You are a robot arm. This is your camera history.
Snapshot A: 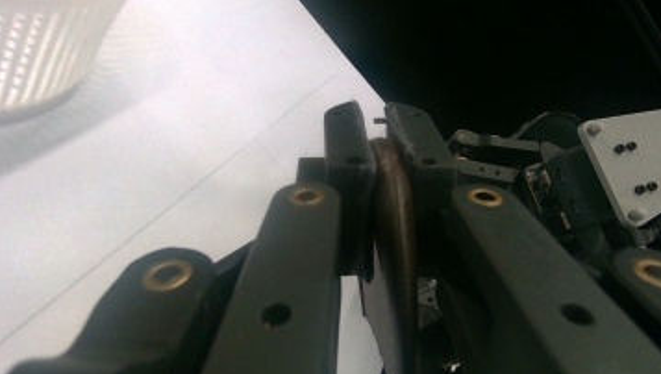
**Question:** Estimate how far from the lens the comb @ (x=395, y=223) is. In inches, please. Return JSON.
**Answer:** {"value_in": 3.4}

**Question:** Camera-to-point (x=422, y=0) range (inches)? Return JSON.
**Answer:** {"value_in": 38.5}

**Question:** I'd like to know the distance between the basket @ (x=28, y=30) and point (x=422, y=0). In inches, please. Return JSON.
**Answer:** {"value_in": 38.2}

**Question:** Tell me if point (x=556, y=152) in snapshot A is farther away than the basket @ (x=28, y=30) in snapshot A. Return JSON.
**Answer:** {"value": true}

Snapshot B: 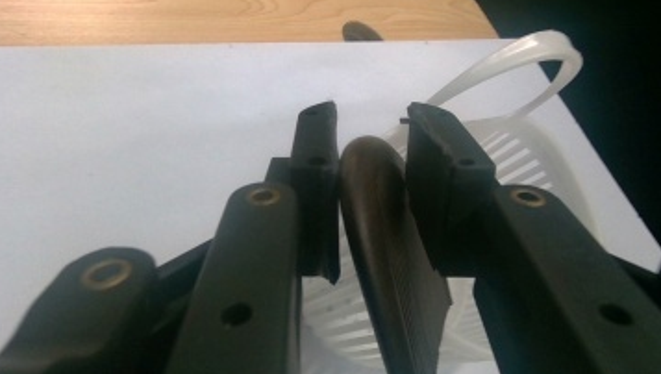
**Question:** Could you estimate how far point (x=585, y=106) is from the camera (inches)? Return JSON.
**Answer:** {"value_in": 31.8}

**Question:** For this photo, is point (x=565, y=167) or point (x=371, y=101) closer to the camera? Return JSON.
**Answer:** {"value": "point (x=565, y=167)"}

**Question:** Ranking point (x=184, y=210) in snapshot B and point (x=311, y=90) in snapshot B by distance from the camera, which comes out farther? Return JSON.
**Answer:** {"value": "point (x=311, y=90) in snapshot B"}

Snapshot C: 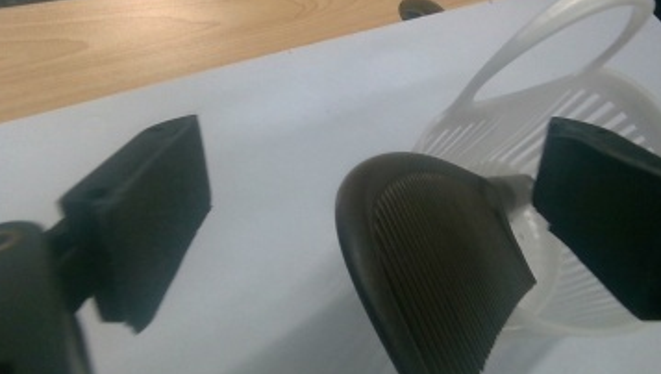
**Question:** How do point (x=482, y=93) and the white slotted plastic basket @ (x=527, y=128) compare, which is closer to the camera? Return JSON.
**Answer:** {"value": "white slotted plastic basket @ (x=527, y=128)"}

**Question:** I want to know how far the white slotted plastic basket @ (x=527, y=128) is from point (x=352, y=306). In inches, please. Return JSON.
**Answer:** {"value_in": 5.2}

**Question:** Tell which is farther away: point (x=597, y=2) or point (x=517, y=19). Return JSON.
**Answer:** {"value": "point (x=517, y=19)"}

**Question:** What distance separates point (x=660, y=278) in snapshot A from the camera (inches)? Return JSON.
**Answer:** {"value_in": 2.4}

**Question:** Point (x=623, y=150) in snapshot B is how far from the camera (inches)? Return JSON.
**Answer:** {"value_in": 30.7}

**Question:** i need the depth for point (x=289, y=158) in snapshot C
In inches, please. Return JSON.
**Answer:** {"value_in": 9.0}

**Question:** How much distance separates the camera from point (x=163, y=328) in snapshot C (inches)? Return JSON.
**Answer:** {"value_in": 7.1}

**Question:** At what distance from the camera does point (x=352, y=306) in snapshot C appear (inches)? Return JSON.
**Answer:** {"value_in": 7.9}

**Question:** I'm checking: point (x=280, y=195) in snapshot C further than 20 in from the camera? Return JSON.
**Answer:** {"value": false}

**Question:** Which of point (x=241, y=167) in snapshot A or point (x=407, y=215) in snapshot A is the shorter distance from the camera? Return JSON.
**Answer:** {"value": "point (x=407, y=215) in snapshot A"}

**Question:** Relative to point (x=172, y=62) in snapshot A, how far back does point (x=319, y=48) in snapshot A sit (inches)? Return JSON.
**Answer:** {"value_in": 6.7}

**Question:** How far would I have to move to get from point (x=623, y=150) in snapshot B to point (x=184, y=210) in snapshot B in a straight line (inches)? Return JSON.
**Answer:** {"value_in": 34.9}

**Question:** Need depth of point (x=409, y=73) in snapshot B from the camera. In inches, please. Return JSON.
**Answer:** {"value_in": 13.1}

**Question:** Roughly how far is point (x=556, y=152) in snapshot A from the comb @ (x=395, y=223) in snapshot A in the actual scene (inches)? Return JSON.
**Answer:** {"value_in": 8.3}

